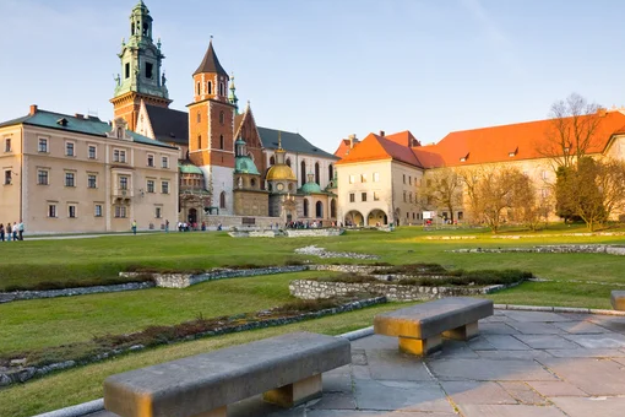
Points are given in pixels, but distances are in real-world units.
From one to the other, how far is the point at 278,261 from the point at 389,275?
9161 mm

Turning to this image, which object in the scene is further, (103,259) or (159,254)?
(159,254)

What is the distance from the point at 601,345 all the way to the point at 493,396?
3.18 meters

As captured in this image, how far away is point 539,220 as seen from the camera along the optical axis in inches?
1877

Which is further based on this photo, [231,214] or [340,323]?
[231,214]

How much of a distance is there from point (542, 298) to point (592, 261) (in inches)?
381

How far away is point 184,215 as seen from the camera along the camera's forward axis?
69.3 metres

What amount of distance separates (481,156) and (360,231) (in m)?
36.4

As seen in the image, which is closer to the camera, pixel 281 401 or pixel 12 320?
pixel 281 401

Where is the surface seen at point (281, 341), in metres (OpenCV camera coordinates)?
(-0.35, 1.49, 5.67)

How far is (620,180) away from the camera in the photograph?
1508 inches

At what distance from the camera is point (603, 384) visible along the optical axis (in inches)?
218

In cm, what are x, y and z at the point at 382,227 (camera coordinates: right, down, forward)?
(844, 228, 6072)

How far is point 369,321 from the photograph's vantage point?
33.1ft

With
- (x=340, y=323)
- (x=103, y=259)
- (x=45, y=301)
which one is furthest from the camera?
(x=103, y=259)

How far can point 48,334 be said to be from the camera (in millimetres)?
11684

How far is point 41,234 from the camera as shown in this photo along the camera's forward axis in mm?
48626

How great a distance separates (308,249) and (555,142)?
47.3 m

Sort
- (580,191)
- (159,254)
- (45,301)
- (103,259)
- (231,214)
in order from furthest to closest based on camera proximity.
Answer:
(231,214)
(580,191)
(159,254)
(103,259)
(45,301)

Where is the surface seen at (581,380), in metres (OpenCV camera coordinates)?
(2.99, 1.92, 5.69)

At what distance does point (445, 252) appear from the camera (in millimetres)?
27047

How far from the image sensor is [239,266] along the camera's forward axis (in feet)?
74.1

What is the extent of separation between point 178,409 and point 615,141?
6544 centimetres
